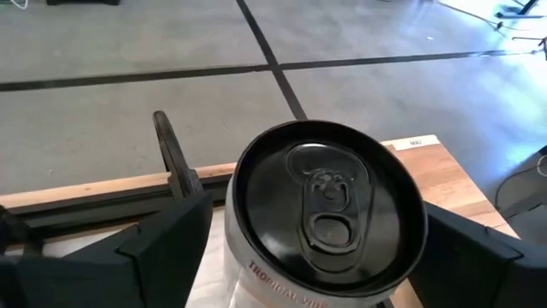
[request] What's the fingertip-to-target distance if the target is the black lid?
[A] 3.4 centimetres
[B] 6.2 centimetres
[reply] [A] 3.4 centimetres
